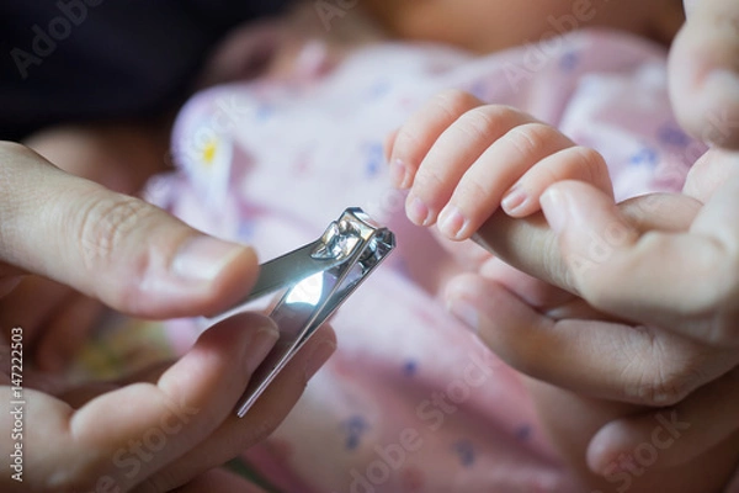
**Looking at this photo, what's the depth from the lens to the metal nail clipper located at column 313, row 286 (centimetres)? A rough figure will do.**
26 centimetres

